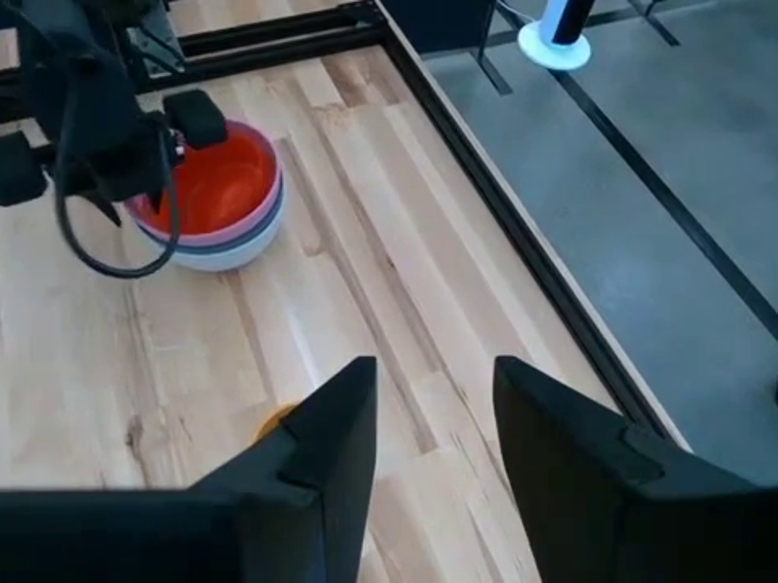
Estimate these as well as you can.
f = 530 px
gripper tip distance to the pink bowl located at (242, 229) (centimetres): 41.3
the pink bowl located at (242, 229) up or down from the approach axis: down
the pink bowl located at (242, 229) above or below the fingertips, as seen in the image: above
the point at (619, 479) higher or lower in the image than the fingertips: lower
